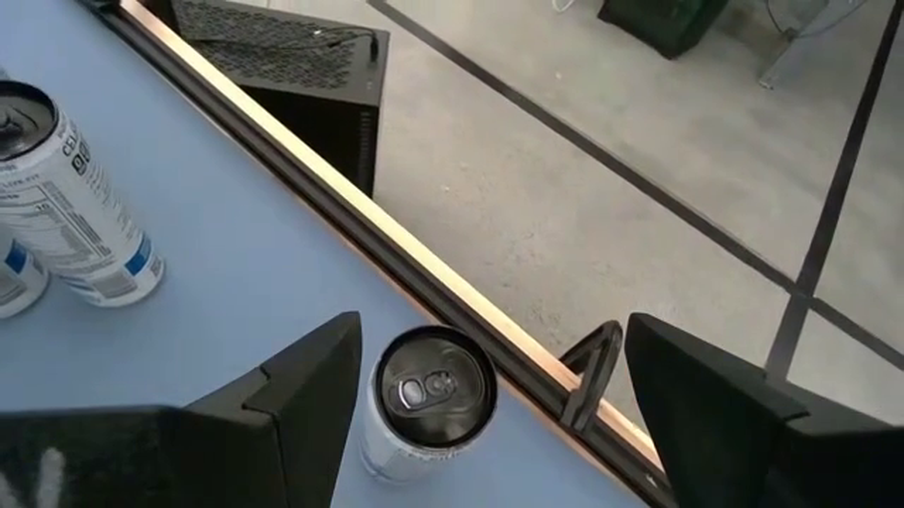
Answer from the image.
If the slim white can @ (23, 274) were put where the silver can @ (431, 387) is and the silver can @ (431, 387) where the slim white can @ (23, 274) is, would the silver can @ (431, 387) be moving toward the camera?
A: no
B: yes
A: no
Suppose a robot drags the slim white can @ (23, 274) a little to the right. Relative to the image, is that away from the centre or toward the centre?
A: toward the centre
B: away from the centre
A: toward the centre
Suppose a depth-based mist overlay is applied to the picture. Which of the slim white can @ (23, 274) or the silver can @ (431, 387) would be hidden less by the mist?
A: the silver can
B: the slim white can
A: the silver can
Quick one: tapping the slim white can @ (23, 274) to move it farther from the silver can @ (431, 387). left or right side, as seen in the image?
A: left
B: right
B: right
